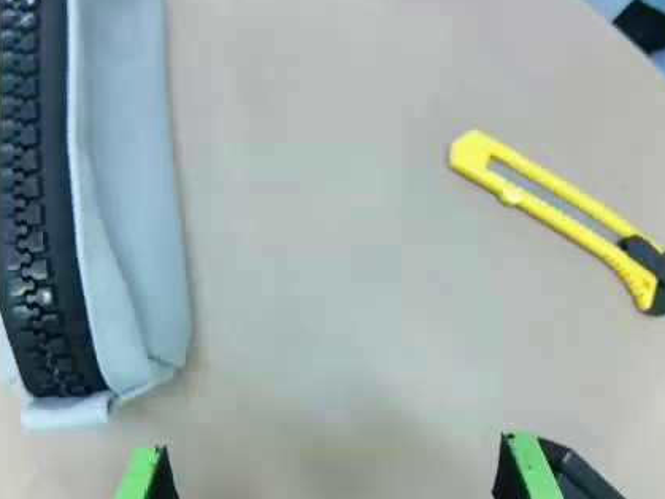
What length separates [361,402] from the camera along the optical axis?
244 millimetres

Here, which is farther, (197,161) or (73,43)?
(197,161)

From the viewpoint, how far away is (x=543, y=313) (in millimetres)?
267

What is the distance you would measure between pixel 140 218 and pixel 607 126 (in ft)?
0.821

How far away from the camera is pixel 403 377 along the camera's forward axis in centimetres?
24.9

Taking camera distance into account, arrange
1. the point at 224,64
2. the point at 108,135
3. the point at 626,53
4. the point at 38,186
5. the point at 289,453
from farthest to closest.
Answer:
1. the point at 626,53
2. the point at 224,64
3. the point at 289,453
4. the point at 108,135
5. the point at 38,186

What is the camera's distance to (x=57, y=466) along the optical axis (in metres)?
0.216

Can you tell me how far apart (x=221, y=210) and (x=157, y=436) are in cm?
10.1

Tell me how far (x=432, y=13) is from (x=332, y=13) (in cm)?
5.4

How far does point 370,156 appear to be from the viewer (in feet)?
0.877

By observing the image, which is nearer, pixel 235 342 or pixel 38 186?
pixel 38 186

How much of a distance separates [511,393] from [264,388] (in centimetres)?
11.5

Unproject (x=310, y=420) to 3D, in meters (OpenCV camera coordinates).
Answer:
(-0.009, 0.072, 0.239)

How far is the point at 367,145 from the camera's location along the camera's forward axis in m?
0.268

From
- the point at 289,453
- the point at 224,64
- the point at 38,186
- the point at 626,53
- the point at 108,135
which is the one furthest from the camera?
the point at 626,53

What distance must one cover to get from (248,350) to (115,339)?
0.272 feet

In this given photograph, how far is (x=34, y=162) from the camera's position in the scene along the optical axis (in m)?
0.154

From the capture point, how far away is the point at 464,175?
0.272m

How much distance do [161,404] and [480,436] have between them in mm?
143

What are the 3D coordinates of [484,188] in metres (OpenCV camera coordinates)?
(0.074, -0.030, 0.274)

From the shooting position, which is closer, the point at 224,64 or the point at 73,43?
the point at 73,43

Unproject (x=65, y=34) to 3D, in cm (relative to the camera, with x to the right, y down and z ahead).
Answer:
(-8.2, -7.0, 16.1)

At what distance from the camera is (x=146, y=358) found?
0.584ft
